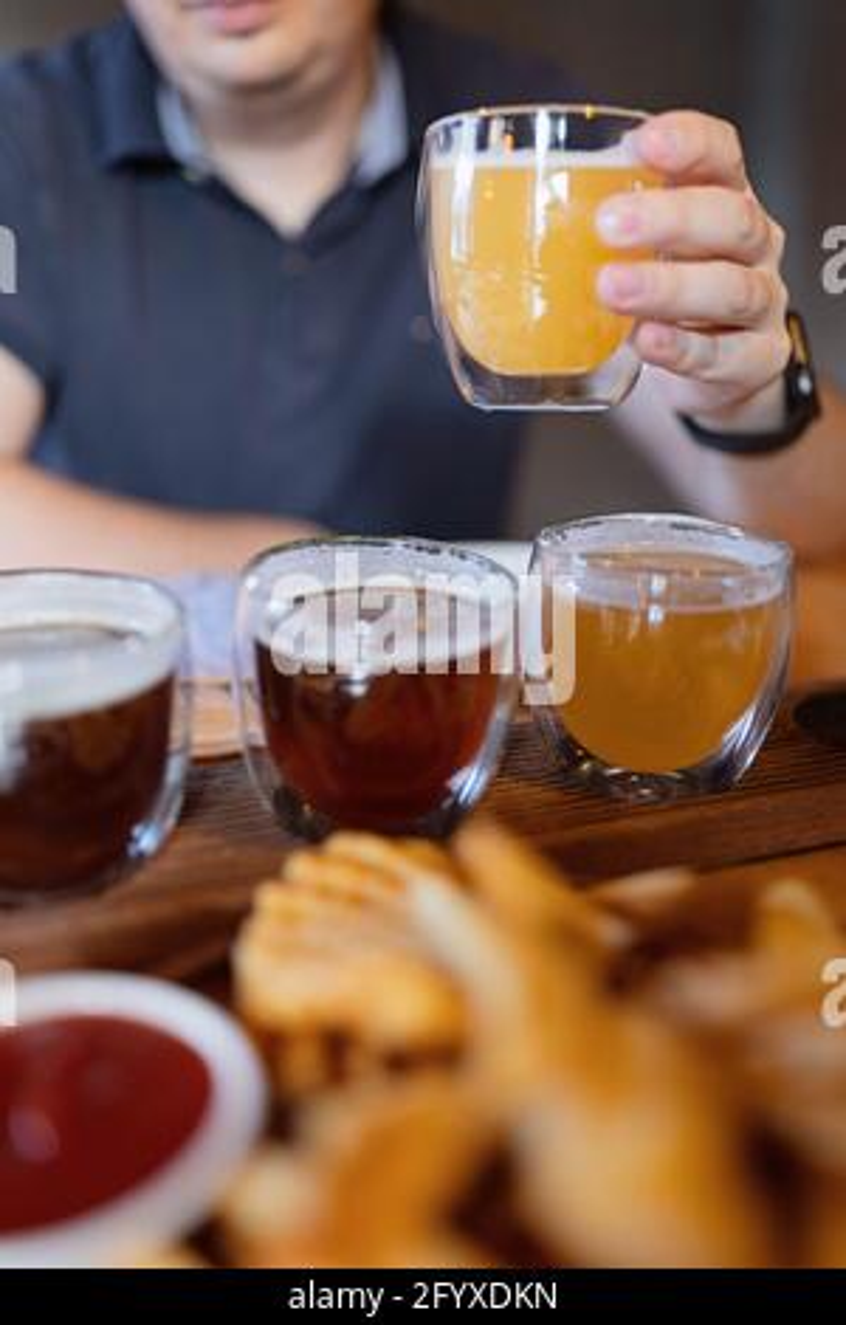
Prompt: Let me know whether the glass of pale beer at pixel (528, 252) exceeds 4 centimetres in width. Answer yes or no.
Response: Yes.

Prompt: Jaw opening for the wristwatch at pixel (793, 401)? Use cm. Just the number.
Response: 4.5

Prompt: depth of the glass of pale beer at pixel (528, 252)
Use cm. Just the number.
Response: 61.9

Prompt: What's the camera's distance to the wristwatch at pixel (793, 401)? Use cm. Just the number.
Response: 79.4

